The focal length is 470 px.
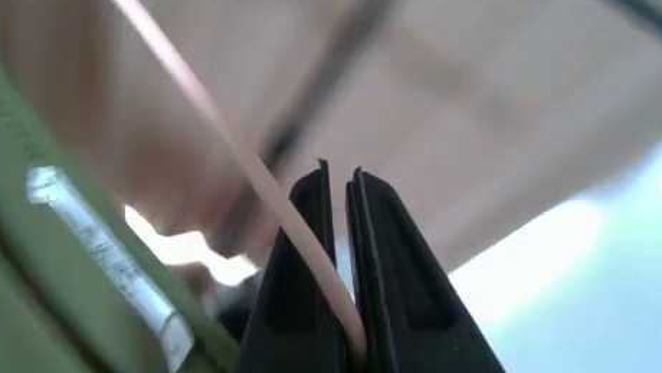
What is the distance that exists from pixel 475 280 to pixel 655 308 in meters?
0.43

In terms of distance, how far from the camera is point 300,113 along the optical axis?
951mm

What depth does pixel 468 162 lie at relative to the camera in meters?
1.07

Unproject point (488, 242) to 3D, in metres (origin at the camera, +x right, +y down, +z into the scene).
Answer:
(0.417, 0.152, 1.254)

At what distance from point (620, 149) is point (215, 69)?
843mm

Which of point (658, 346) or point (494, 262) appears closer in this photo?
point (658, 346)

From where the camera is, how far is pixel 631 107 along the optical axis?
918mm

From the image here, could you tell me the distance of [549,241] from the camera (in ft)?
3.54

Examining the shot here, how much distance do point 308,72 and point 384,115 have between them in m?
0.19

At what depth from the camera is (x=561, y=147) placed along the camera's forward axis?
1.01 m

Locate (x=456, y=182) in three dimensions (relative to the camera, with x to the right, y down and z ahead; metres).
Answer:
(0.297, -0.008, 1.124)

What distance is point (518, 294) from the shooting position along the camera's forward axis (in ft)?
3.54

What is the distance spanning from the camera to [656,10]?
2.549ft

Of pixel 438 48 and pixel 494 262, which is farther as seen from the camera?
pixel 494 262

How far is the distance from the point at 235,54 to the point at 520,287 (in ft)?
2.64

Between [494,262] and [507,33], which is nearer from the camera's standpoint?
[507,33]

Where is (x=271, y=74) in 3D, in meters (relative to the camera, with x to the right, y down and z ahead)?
(-0.111, -0.206, 0.873)

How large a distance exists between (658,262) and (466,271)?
0.46 meters

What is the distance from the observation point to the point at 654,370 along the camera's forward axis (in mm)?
783

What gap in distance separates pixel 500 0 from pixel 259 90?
0.44 metres

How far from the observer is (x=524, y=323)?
1.03 meters
